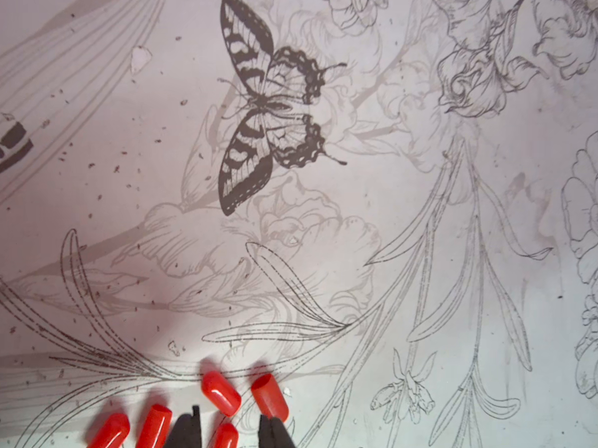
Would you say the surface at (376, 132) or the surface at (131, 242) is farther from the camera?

The surface at (376, 132).

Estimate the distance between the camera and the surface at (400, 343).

About 17.6 cm.

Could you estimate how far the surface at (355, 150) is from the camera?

About 16.7 cm.

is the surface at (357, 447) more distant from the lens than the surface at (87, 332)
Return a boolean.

True

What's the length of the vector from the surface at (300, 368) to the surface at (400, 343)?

About 5.6 cm.

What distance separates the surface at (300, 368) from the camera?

About 14.8 cm.

